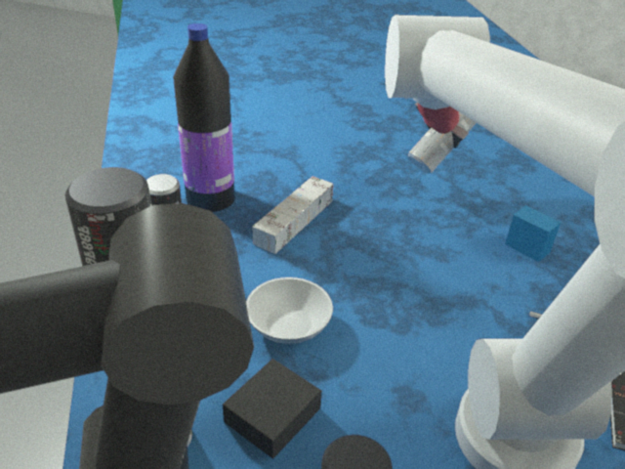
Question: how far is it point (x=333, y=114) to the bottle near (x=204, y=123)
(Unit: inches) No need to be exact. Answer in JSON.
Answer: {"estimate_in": 19}

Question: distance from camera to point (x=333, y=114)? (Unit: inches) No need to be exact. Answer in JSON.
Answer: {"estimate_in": 55}

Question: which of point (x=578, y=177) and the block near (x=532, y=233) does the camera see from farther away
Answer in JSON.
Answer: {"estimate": "block near (x=532, y=233)"}

